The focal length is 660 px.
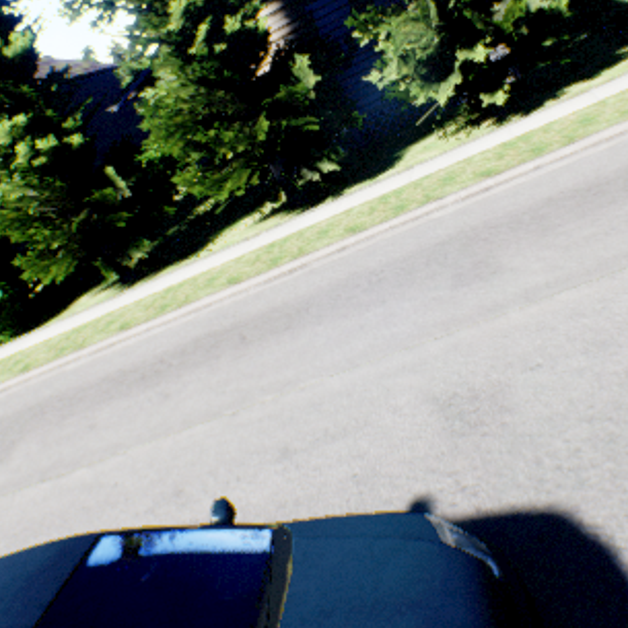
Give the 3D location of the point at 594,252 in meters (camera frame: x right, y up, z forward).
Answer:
(3.12, 0.69, 7.01)

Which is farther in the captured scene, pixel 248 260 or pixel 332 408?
pixel 248 260

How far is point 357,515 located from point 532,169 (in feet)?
26.2

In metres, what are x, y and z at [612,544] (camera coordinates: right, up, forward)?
(1.79, -1.33, 4.05)

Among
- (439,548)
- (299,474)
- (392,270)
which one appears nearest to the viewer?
(439,548)

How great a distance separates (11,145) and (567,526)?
16.6m

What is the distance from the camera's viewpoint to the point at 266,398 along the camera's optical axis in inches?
323

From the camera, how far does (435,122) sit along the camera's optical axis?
57.9 feet

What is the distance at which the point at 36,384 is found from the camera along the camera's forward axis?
14264 millimetres

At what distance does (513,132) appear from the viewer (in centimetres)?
1244

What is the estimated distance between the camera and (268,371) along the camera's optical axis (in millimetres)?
8840

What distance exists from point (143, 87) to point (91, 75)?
16.8 m

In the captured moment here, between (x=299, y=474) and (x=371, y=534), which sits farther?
(x=299, y=474)

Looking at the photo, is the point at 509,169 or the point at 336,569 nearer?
the point at 336,569

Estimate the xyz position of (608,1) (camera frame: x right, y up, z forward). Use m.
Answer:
(10.66, 11.25, 21.22)

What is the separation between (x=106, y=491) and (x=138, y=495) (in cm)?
71

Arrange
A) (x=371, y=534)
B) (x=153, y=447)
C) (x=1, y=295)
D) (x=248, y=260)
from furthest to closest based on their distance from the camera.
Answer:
(x=1, y=295) > (x=248, y=260) > (x=153, y=447) > (x=371, y=534)

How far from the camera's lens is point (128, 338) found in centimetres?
1378

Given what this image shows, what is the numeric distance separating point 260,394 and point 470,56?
8.28 metres

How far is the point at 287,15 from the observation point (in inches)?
704

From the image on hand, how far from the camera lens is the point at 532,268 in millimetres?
7452

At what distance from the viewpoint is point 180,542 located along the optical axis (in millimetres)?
4003

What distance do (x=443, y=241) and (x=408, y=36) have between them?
585 centimetres
